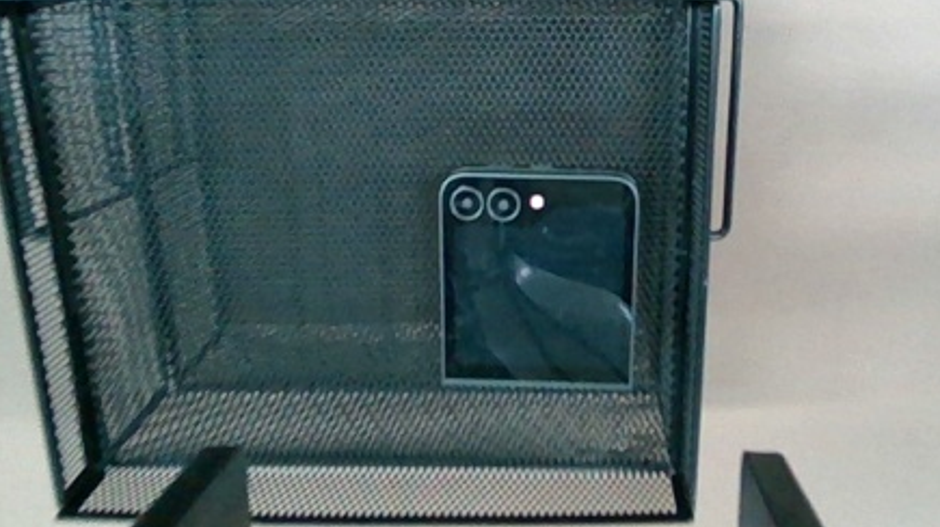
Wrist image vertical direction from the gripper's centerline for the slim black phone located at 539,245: up
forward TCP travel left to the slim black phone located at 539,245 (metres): 0.14
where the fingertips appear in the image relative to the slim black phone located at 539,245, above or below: below
